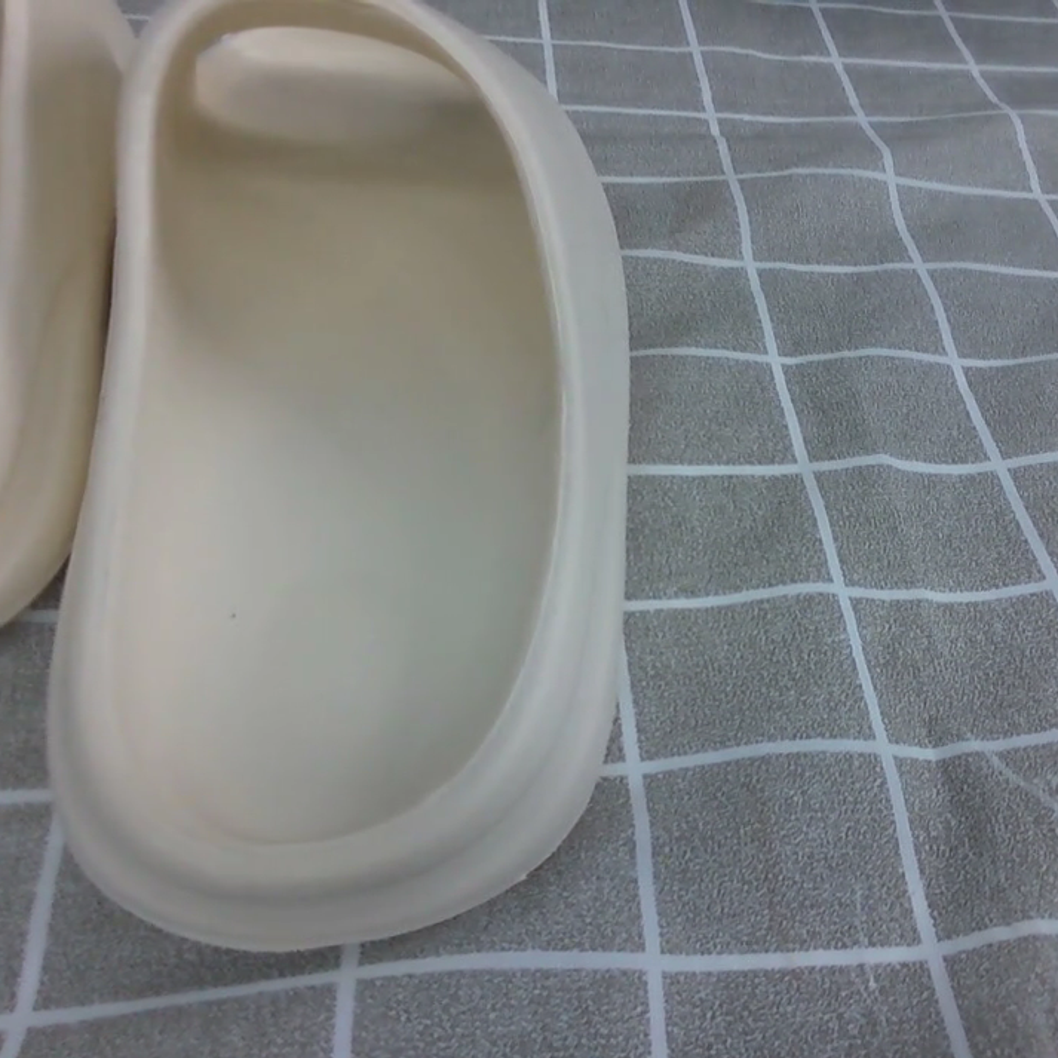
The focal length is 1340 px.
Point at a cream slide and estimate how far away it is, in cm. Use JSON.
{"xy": [345, 475], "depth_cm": 25.6}
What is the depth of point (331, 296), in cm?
28.6
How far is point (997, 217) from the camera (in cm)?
39.1
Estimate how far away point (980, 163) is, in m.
0.411
